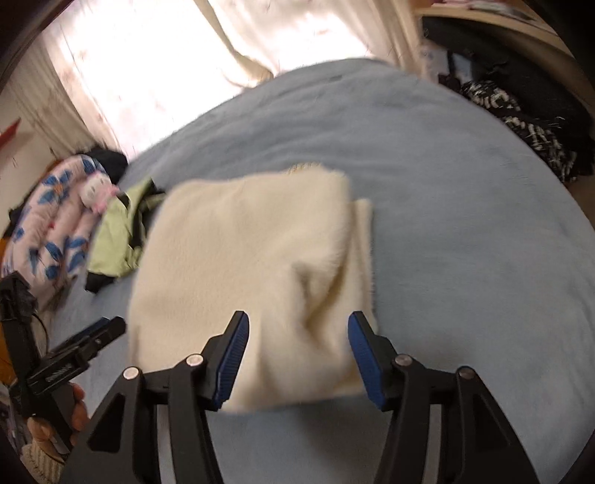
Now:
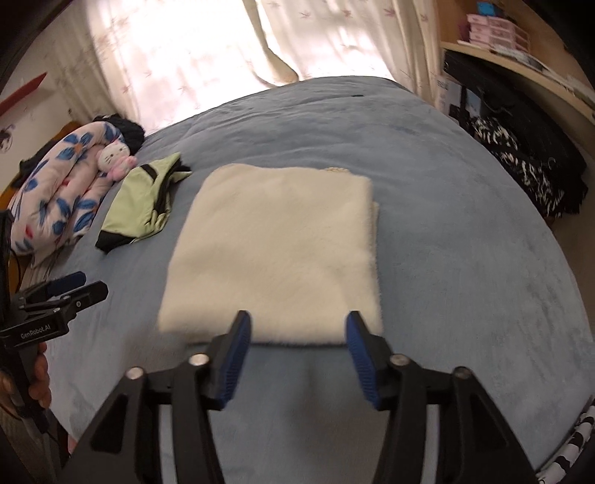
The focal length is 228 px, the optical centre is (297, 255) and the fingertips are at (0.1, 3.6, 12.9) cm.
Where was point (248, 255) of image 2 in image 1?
[211, 288]
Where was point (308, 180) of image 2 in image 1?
[268, 188]
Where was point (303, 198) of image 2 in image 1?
[261, 211]
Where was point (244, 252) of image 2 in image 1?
[206, 284]
